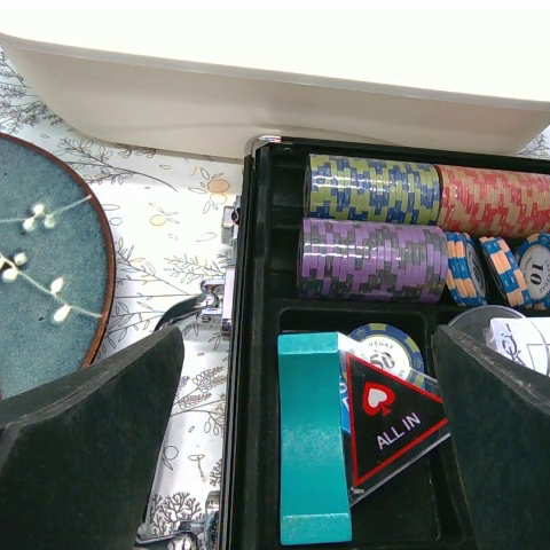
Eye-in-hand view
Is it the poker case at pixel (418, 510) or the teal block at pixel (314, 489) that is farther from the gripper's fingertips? poker case
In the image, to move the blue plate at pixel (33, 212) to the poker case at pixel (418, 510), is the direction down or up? down
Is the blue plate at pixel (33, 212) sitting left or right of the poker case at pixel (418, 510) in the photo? left
